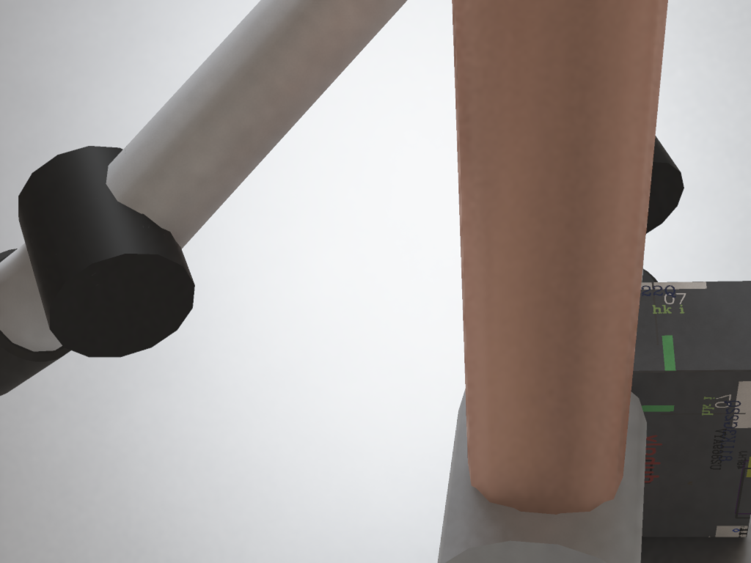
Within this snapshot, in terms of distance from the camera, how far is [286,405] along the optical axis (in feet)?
3.579

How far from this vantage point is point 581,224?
630mm

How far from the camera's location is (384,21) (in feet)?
2.467

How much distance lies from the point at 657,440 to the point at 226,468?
0.294 meters

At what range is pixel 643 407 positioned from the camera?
0.901 m

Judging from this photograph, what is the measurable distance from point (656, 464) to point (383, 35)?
1.705 ft

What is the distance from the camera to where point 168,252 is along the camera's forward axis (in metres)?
0.709

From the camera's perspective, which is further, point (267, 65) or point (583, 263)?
point (267, 65)

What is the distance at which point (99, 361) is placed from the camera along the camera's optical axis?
112.9cm

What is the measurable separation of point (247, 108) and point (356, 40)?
6.1 cm

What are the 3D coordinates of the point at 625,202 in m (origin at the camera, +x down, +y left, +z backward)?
(-0.031, -0.098, -0.634)

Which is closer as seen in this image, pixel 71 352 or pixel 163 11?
pixel 71 352

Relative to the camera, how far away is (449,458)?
105.3 cm

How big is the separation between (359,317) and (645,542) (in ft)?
0.858

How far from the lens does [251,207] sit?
121.4 centimetres

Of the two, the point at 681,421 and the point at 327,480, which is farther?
the point at 327,480

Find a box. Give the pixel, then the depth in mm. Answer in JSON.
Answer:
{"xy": [695, 407], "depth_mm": 899}

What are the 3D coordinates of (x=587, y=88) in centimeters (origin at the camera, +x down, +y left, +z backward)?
(-6.9, -7.5, -57.6)
